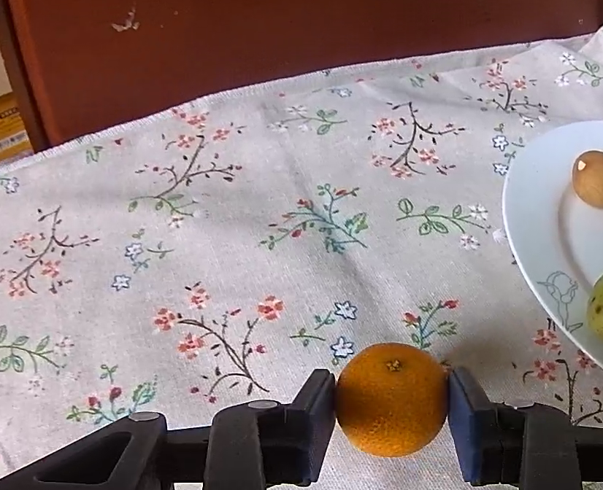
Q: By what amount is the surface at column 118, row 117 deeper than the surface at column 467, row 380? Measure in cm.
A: 17.2 cm
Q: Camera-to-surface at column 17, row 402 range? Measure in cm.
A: 19.8 cm
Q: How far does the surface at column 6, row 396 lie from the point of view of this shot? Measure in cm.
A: 20.0 cm
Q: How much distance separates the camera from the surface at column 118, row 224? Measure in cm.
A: 26.1 cm
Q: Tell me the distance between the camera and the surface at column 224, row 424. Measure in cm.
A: 10.0 cm
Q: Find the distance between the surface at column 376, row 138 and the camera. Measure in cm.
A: 29.3 cm
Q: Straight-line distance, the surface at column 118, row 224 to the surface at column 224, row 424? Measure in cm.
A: 18.4 cm
